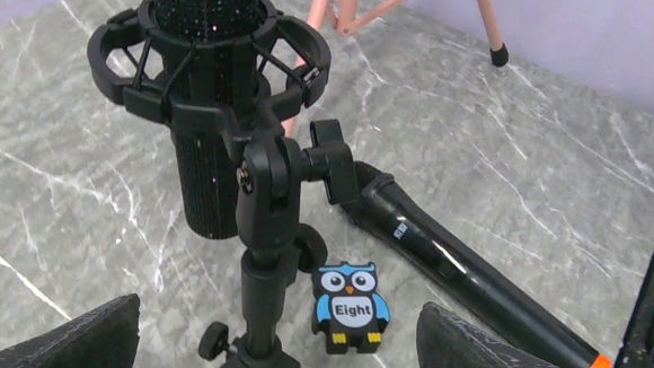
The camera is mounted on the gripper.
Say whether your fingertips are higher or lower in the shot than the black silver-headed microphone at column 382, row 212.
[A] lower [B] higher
[A]
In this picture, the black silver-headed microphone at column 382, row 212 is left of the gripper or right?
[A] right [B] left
[A]
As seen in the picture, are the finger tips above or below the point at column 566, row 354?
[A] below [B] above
[B]
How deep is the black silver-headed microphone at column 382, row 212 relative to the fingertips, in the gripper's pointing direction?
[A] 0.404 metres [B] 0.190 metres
[B]
